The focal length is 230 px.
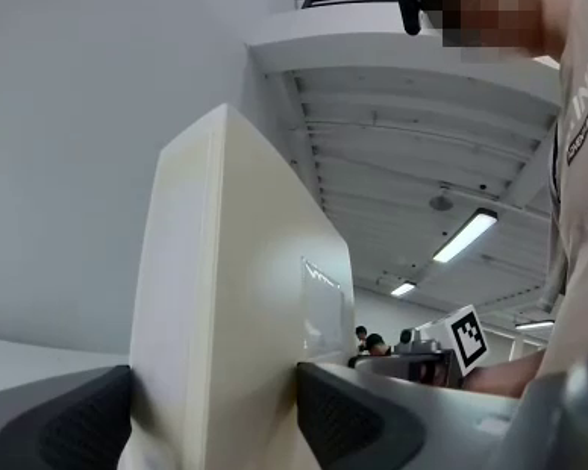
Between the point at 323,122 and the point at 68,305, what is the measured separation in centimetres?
202.7

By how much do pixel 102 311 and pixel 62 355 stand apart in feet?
0.751

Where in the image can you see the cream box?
(228, 372)

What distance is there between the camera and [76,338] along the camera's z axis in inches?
17.53

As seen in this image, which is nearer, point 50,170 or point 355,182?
point 50,170

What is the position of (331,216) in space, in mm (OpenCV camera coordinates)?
(526, -268, 3343)

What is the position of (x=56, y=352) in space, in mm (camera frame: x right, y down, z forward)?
(-565, 289, 319)

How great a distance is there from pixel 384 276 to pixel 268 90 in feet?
14.443

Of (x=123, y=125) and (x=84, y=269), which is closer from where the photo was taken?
(x=84, y=269)

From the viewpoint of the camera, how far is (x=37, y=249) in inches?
13.51

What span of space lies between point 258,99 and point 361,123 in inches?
33.80

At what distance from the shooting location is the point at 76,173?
434 millimetres

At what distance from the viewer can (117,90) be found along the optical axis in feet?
1.646

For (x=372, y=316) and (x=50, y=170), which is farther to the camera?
(x=372, y=316)

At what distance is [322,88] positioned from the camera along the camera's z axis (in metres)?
1.583

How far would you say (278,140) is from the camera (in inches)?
68.48

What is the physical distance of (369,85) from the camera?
1.467 metres

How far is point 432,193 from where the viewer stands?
7.347 ft
